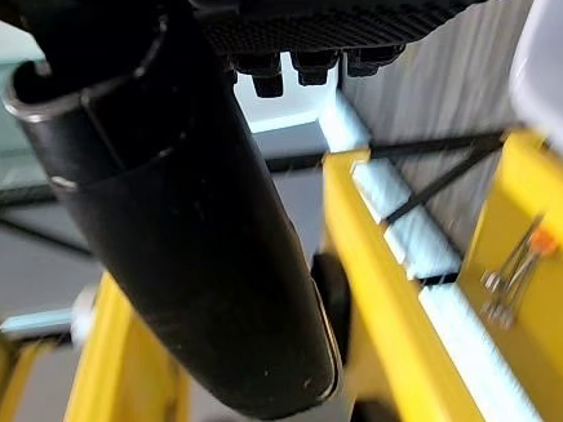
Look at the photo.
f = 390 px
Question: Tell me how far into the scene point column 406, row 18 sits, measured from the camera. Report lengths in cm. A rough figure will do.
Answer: I'd estimate 6 cm.

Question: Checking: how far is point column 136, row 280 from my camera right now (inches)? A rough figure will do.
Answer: Close to 3 in.

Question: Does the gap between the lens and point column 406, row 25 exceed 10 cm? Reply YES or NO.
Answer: NO

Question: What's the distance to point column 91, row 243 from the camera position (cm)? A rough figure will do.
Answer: Around 6 cm.

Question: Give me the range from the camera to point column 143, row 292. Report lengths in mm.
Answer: Roughly 69 mm from the viewpoint.

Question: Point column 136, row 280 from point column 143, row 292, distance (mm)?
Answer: Straight line: 3 mm.

